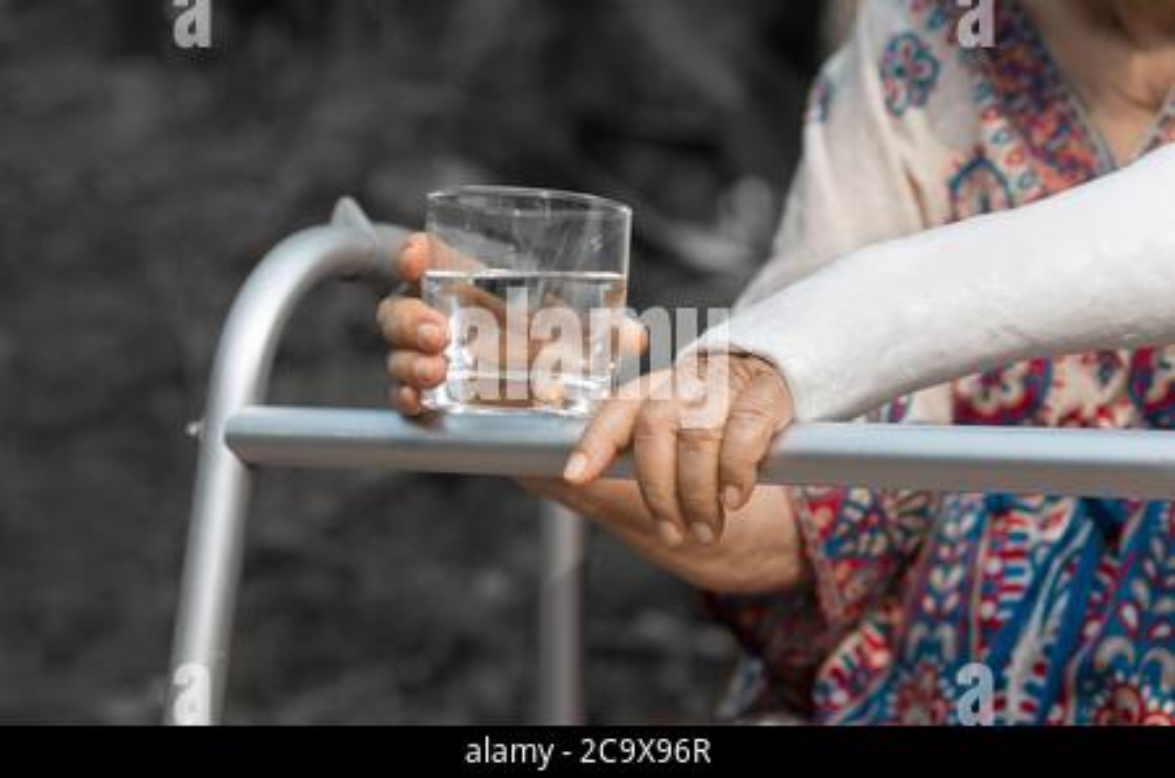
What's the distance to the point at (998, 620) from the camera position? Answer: 153 cm
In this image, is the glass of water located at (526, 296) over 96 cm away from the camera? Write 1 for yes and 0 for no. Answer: 1
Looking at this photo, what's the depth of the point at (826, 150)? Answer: 166 cm
